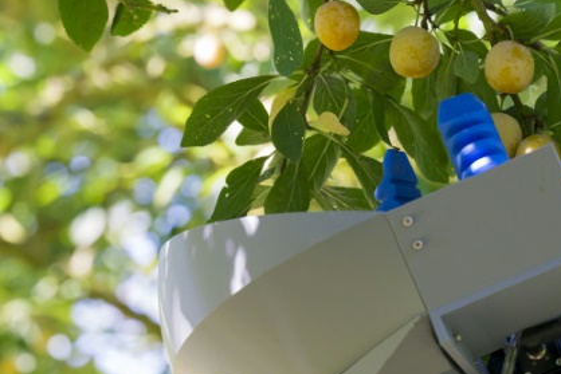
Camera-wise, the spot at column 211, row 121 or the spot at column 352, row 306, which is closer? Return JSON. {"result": "spot at column 352, row 306"}
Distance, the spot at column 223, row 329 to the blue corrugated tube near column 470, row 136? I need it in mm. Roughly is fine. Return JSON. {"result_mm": 165}
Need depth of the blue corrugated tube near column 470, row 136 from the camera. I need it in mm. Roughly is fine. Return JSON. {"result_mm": 1042}
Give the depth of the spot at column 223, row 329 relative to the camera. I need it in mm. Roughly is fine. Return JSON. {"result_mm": 1008}
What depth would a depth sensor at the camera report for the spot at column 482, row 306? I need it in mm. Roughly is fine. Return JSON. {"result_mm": 986}
